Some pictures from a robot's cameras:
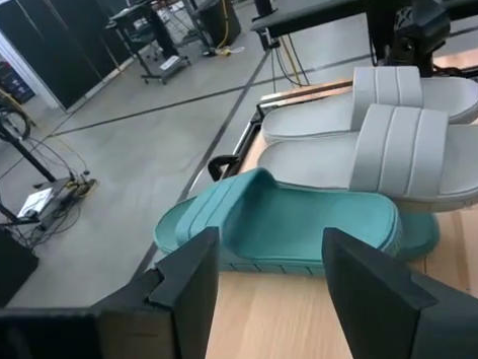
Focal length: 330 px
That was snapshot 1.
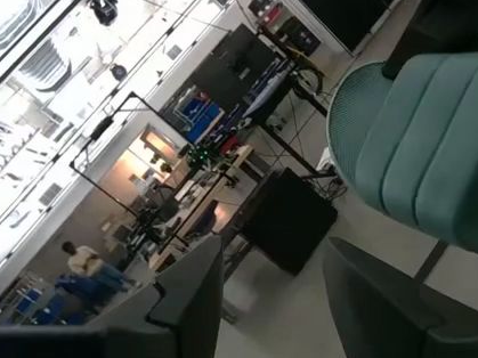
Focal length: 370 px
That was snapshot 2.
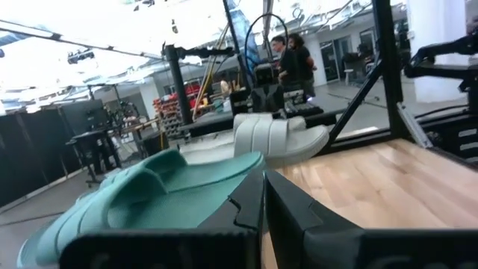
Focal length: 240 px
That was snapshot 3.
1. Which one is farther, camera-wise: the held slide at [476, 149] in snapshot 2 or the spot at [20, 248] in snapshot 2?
the spot at [20, 248] in snapshot 2
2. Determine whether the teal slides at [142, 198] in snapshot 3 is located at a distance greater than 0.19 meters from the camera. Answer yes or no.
yes
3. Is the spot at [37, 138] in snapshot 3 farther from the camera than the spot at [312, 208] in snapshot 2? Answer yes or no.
yes
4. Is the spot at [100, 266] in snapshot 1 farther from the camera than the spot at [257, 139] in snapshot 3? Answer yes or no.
yes
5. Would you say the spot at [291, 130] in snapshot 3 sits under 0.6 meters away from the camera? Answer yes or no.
yes
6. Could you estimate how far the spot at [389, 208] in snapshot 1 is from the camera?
approximately 0.28 meters
